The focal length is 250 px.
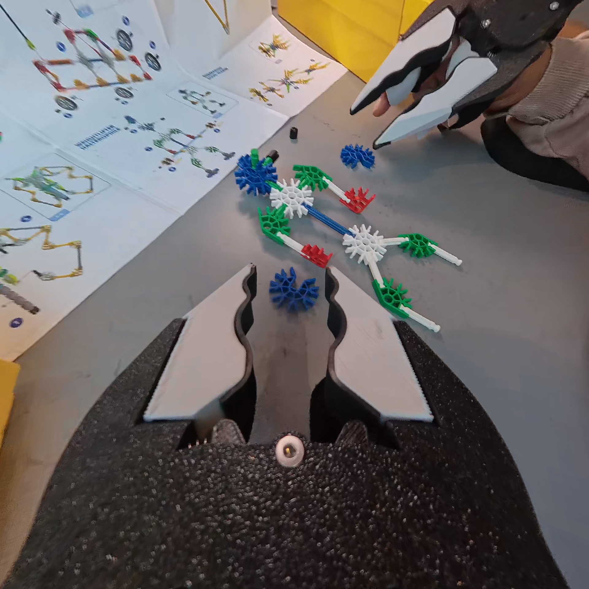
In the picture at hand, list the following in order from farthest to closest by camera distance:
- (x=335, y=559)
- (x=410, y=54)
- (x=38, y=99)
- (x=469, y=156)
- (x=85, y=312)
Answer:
1. (x=469, y=156)
2. (x=38, y=99)
3. (x=410, y=54)
4. (x=85, y=312)
5. (x=335, y=559)

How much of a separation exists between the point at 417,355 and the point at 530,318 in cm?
20.3

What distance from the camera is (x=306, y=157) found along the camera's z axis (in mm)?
271

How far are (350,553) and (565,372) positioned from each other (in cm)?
24.8

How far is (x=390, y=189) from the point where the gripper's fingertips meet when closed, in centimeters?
17.8

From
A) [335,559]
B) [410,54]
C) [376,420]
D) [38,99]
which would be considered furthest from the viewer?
[38,99]

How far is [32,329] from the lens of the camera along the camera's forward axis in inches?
6.18

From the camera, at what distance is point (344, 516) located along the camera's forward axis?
0.142 ft

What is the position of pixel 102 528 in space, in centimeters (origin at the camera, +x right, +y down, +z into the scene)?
(-3.3, 4.0, 4.2)

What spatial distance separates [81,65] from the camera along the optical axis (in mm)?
253

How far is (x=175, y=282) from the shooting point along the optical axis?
18.5cm

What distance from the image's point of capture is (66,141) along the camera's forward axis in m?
0.234

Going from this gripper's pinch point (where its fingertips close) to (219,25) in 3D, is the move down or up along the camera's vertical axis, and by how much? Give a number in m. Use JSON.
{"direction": "up", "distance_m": 0.336}

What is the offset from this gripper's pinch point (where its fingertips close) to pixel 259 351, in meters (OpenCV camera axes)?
(-0.024, 0.053, 0.017)

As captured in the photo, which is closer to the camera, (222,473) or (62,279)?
(222,473)

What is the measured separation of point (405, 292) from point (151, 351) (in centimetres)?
18.0

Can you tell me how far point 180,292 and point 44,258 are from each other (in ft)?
0.330

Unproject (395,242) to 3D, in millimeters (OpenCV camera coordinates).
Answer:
(89, -46, 219)

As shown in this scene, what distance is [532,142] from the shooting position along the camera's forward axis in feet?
0.962

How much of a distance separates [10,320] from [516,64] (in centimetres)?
41.4

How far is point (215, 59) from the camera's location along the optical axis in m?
0.337

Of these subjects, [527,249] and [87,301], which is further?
[527,249]

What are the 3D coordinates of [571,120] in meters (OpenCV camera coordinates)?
(0.293, -0.185, 0.262)

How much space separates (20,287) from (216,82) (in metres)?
0.318

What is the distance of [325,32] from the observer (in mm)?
376

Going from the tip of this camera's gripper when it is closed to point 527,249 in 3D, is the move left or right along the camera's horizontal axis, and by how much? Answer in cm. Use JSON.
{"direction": "right", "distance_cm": 23.0}

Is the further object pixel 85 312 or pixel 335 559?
pixel 85 312
